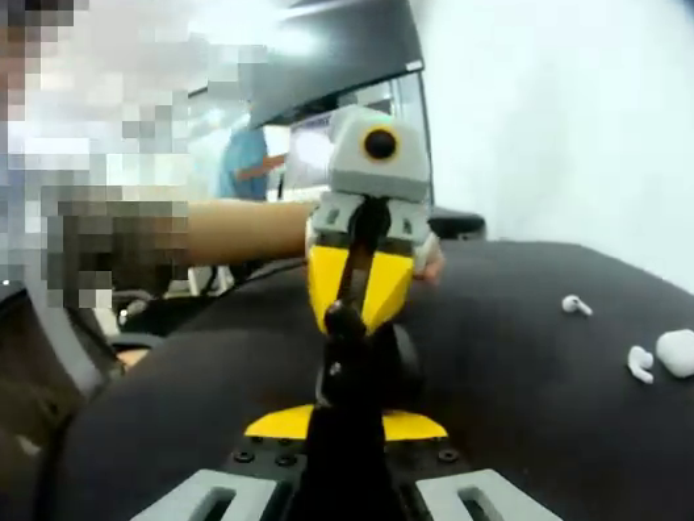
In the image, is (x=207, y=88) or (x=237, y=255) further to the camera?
(x=207, y=88)

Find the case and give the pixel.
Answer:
(682,350)

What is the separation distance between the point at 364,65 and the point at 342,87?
8.3 cm

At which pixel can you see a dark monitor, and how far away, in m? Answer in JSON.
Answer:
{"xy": [334, 42], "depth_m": 0.547}

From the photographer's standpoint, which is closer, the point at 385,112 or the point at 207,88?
the point at 385,112

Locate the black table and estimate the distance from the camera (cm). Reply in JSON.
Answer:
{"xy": [543, 411], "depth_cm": 10.0}

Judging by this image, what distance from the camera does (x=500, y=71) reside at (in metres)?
0.742

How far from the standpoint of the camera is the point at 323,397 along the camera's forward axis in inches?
3.90

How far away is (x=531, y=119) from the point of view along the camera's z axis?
63.6 centimetres

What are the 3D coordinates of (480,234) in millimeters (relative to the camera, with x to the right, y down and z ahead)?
(632, -130, 1209)

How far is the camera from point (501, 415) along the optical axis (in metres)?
0.106

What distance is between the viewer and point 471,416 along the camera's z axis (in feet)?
0.362

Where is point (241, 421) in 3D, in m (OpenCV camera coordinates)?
(-0.055, 0.083, 0.119)

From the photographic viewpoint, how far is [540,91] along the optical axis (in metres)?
0.538

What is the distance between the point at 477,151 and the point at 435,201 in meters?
1.060

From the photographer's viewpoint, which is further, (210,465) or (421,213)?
(421,213)

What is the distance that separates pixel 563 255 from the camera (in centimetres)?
40.4

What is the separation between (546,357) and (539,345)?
0.017 meters

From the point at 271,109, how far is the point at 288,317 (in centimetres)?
75.3

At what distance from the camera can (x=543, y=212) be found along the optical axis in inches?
26.60
